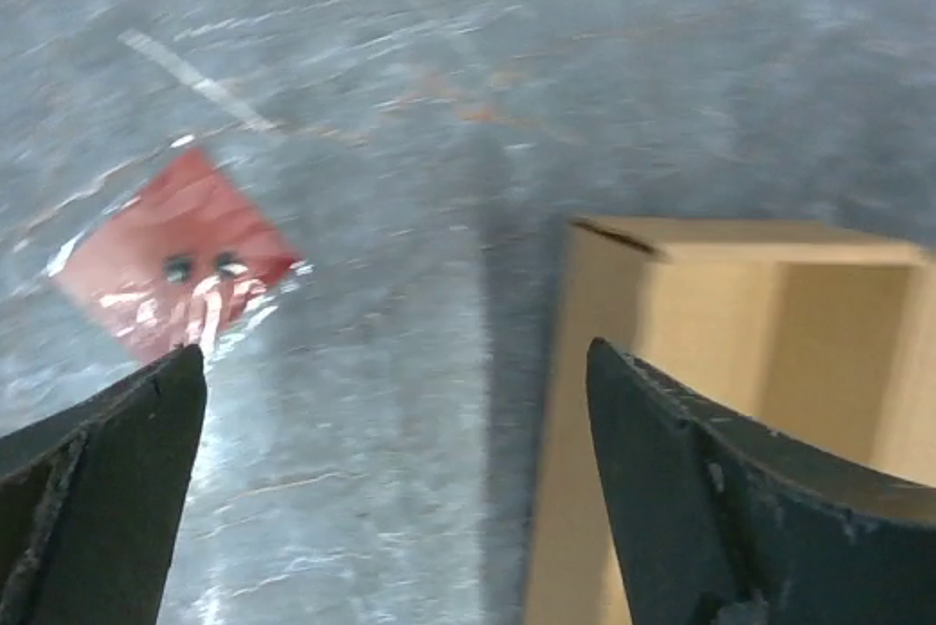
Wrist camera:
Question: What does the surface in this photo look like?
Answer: It is a grey, marbled surface with pale streaks and some rusty-orange veins.

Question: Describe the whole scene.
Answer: Two dark gripper fingers reach in from the bottom corners over a grey, marbled surface. A red, shiny plastic packet with two small dark spots lies on the left, and an open brown cardboard box stands on the right. A short pale strip is also visible near the upper left.

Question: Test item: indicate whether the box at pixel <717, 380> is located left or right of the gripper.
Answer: Right

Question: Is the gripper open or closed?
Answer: It is open.

